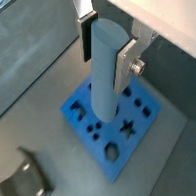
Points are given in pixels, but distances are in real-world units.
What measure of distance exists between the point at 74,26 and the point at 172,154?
52.0 cm

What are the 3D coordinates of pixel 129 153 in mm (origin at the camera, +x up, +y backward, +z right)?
(-115, -368, 88)

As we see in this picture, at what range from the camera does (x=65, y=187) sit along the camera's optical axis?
39.5 centimetres

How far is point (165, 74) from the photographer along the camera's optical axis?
42.7cm

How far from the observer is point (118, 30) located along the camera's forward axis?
0.398ft

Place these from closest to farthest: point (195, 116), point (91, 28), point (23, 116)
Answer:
1. point (91, 28)
2. point (195, 116)
3. point (23, 116)

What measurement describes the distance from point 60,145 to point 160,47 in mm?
396

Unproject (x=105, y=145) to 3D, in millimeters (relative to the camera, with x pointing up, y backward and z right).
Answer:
(-102, -378, 21)

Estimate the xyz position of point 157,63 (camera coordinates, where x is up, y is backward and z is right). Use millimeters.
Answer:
(85, -431, 196)

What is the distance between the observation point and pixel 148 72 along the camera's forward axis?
467mm

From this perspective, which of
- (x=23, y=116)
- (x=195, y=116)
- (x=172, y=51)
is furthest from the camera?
(x=23, y=116)

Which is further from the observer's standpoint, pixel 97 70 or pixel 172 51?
pixel 172 51

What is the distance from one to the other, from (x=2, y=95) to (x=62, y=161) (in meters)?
0.290

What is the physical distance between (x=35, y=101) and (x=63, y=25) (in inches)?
10.30

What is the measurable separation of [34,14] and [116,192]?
54.6 centimetres

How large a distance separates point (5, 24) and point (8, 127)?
0.901 feet

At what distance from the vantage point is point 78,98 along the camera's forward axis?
1.416 feet

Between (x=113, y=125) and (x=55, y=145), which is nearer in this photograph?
(x=113, y=125)

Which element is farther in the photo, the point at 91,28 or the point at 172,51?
the point at 172,51

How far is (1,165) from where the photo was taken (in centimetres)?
42.7

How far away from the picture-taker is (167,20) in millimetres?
66

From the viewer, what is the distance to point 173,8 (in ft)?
0.205

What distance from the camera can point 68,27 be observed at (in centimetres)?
55.8
